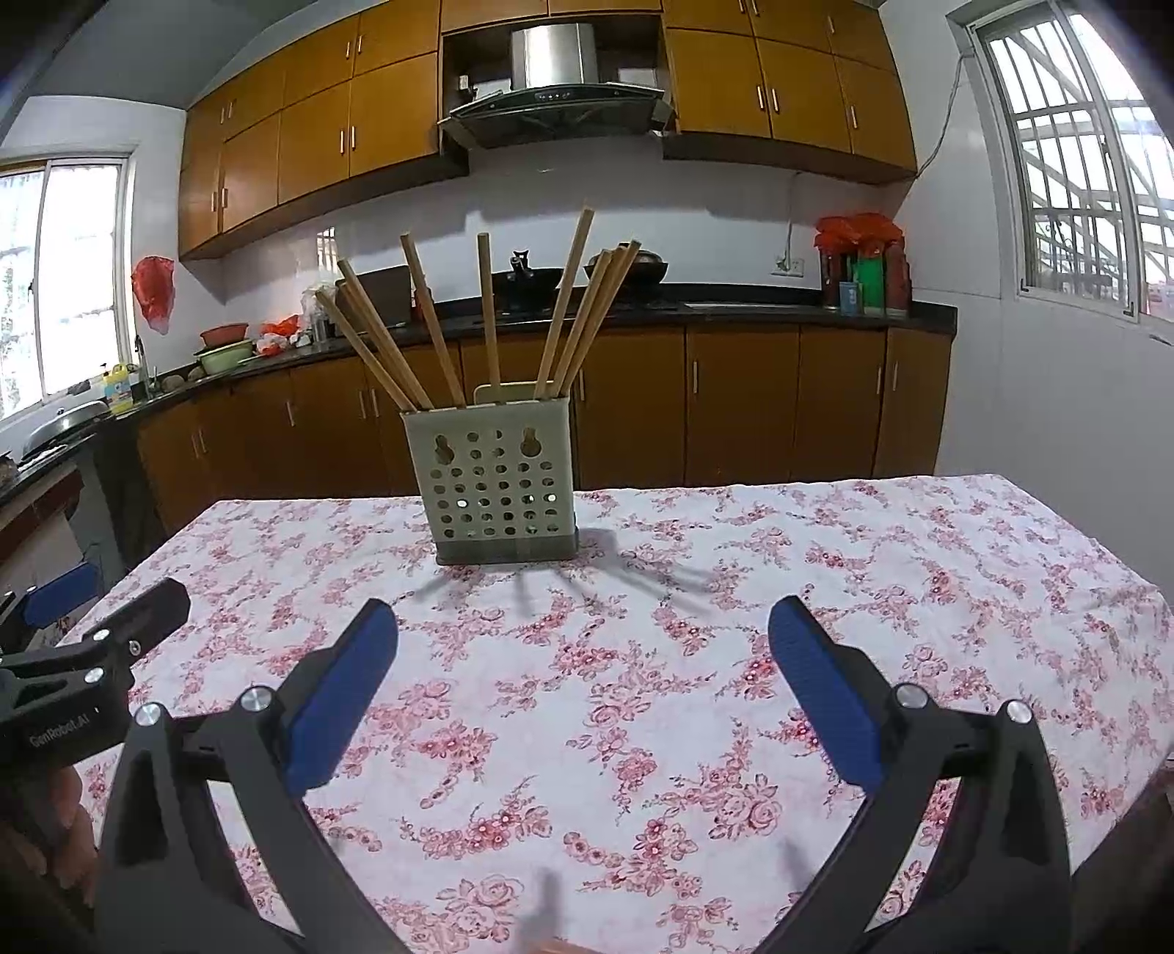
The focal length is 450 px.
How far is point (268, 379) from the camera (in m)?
1.504
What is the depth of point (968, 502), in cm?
42.2
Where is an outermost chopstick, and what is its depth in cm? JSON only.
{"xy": [376, 369], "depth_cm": 30.9}
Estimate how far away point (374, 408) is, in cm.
154.2
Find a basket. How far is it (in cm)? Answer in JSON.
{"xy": [495, 481], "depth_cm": 35.9}
